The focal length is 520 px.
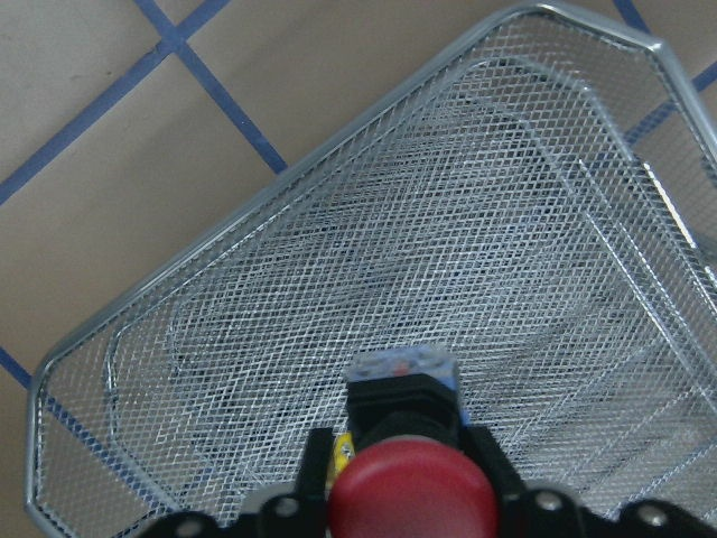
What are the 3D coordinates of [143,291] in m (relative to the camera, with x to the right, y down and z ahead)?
(-0.083, 0.010, 0.194)

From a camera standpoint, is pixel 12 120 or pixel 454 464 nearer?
pixel 454 464

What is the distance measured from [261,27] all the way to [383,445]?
28.4 centimetres

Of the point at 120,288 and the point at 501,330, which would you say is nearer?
the point at 501,330

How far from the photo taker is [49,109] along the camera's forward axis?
32.9cm

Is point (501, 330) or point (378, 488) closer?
point (378, 488)

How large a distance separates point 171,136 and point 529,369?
0.901 ft

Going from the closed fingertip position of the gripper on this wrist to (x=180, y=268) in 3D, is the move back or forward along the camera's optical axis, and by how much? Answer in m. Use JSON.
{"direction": "forward", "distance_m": 0.037}

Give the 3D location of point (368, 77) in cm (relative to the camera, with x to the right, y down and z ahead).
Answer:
(0.2, -12.0, 33.1)

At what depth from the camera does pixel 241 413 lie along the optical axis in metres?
0.335

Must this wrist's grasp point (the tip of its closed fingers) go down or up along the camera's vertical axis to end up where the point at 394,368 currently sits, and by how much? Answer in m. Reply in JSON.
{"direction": "up", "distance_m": 0.027}

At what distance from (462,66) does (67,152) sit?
0.899 ft

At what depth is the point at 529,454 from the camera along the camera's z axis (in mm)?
340

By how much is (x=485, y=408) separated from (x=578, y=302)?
0.090 m

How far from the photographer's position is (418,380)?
0.160 meters

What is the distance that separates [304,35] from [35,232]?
221mm

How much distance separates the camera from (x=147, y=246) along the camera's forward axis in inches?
13.79

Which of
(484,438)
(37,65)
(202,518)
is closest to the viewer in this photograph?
(202,518)

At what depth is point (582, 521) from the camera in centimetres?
10.7

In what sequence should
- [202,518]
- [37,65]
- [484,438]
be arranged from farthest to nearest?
[37,65] → [484,438] → [202,518]

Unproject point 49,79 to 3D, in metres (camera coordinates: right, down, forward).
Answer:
(-0.199, -0.118, 0.325)

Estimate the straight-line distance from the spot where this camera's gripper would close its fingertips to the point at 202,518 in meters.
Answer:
0.071

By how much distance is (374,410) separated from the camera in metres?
0.154

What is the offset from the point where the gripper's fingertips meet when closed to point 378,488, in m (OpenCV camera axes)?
(-0.008, -0.010, -0.043)

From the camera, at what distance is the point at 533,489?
0.377 feet

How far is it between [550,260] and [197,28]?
26.3 cm

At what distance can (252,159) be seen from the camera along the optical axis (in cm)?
34.0
